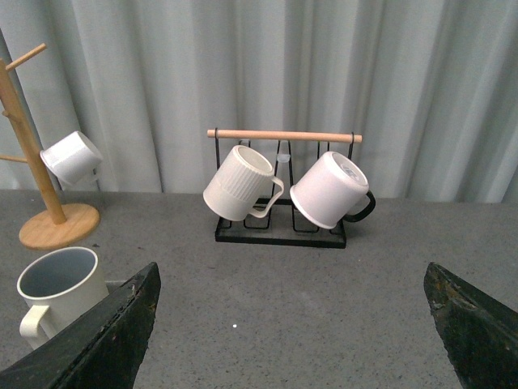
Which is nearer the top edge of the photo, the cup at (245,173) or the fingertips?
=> The cup at (245,173).
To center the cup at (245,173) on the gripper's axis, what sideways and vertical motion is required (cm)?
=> Left by 3.0 cm, down by 14.2 cm.
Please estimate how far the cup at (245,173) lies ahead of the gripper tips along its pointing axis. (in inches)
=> 14.3 in.
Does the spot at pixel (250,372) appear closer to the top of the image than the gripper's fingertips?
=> No.
